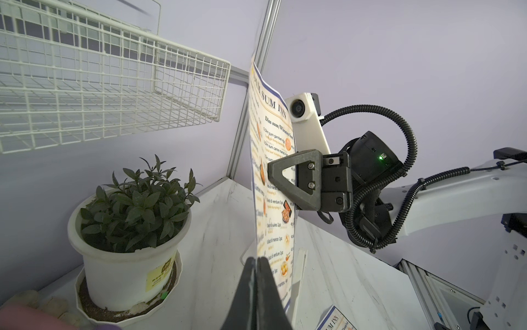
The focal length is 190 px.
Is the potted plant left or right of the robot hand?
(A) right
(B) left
B
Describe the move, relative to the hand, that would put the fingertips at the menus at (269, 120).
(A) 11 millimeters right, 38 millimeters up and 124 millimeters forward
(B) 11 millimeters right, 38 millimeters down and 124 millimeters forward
A
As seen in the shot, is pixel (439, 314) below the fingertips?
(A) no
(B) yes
B
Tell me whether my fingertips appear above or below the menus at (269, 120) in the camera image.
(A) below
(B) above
A
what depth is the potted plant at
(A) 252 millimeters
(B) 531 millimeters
A
